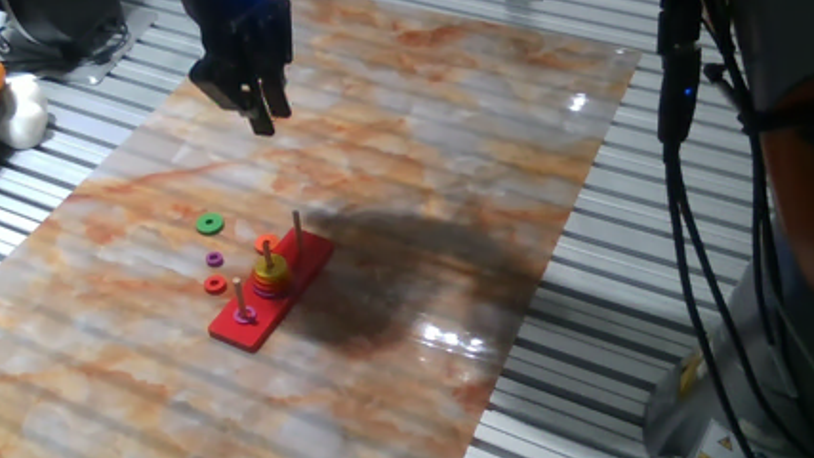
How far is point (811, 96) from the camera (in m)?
0.473
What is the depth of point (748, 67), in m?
0.505
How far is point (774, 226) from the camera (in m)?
0.522
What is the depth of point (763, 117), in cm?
50.1
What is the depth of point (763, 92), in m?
0.496
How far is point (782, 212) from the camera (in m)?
0.510
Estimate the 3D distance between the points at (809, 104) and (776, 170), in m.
0.043
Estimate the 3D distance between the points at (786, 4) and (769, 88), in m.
0.047
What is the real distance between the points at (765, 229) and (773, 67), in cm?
10.3
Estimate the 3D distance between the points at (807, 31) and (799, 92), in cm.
3.2
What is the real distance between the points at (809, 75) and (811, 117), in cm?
2.2
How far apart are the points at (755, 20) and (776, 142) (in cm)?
6.9
